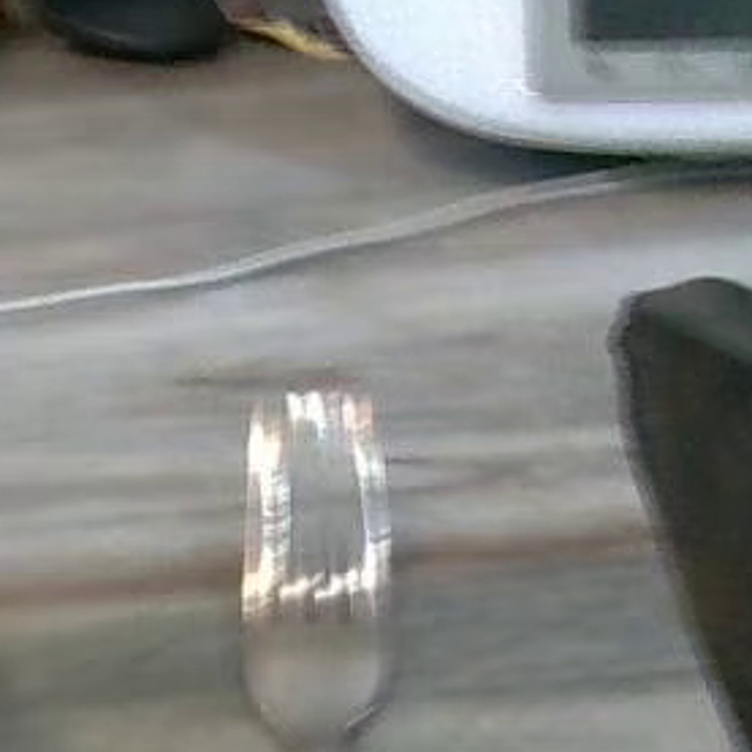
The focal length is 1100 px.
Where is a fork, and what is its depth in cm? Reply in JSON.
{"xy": [318, 544], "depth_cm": 20.9}
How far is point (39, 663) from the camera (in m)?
0.186
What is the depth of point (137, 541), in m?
0.214
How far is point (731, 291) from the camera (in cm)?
9.6
